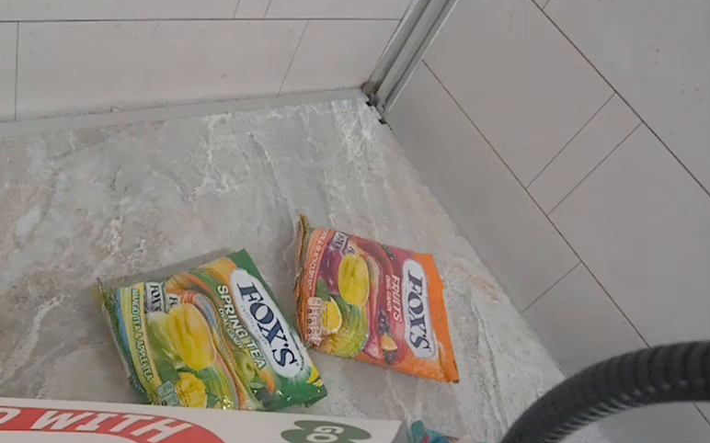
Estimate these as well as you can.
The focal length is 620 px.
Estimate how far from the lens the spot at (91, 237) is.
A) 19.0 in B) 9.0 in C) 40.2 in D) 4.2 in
A
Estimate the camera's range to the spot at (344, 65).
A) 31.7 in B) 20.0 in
A
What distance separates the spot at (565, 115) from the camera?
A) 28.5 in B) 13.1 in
A
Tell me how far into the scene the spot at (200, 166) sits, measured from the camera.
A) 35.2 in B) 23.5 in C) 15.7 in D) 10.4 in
B
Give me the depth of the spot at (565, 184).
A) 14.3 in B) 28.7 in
B
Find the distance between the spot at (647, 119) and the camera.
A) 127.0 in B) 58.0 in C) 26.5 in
C
